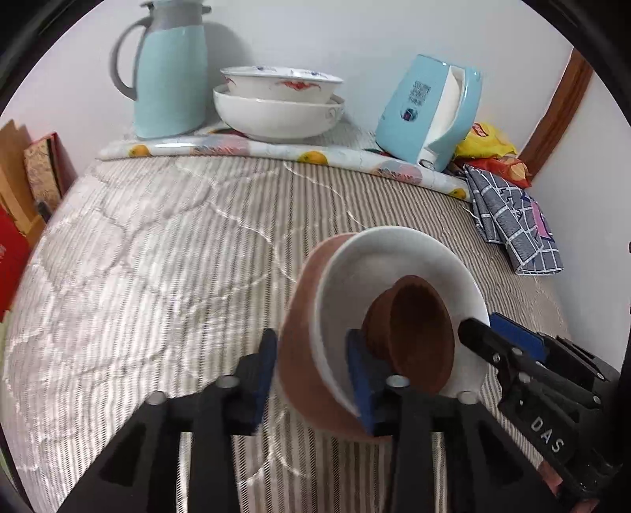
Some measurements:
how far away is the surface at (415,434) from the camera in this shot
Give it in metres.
0.052 metres
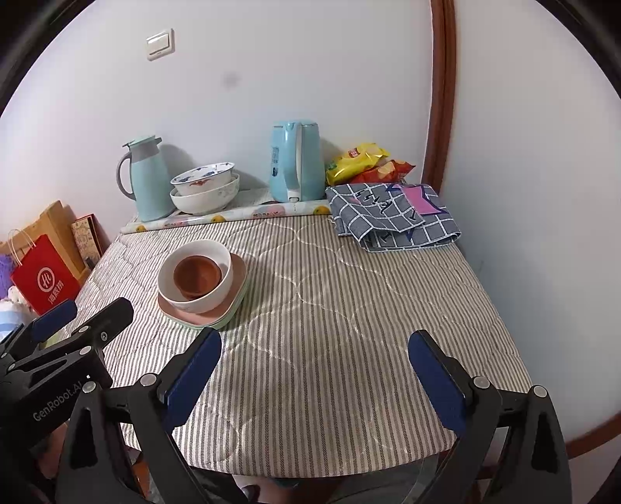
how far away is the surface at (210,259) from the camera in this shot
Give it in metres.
0.343 metres
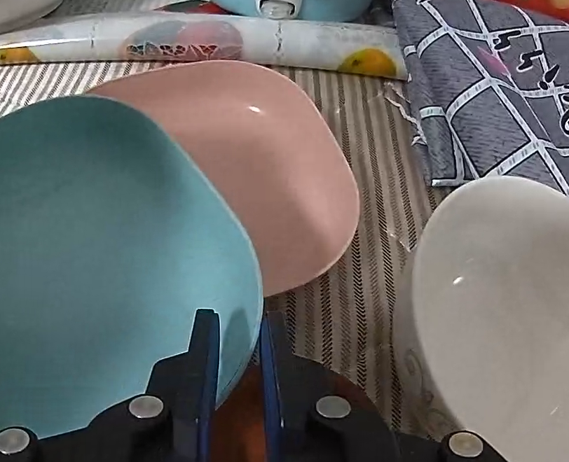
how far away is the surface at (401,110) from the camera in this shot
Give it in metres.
0.260 metres
